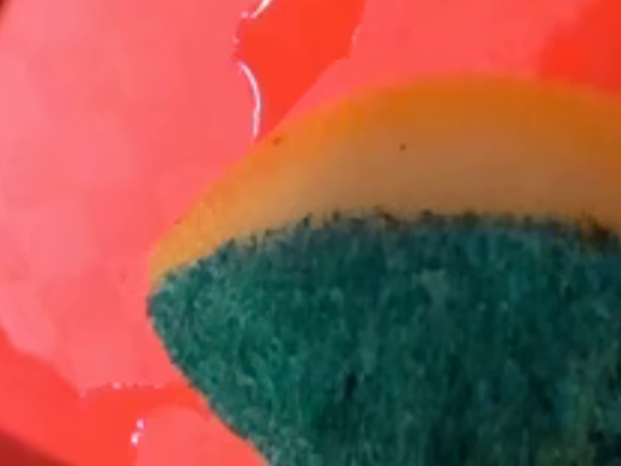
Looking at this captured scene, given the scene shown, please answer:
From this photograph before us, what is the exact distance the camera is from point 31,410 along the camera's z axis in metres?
0.186

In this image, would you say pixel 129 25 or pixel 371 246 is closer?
pixel 371 246

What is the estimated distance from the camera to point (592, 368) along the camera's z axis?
7.6 centimetres

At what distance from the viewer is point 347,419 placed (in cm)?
7.7

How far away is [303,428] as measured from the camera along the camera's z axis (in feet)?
0.261

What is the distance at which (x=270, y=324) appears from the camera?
8.1cm

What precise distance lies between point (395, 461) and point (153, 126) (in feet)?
0.346

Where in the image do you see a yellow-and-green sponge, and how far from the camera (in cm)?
(491, 294), 7.4 cm

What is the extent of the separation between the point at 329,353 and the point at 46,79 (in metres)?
0.105

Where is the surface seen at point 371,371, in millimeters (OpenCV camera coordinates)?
(5, 11, 76)

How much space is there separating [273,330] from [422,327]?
0.51 inches

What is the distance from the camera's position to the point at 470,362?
7.4 cm

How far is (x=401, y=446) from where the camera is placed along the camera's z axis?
0.074 metres

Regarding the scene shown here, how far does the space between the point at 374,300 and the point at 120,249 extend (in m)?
0.105

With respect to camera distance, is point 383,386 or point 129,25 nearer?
point 383,386

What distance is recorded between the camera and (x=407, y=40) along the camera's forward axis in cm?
16.2

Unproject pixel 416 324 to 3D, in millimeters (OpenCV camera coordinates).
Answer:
(8, 7, 75)
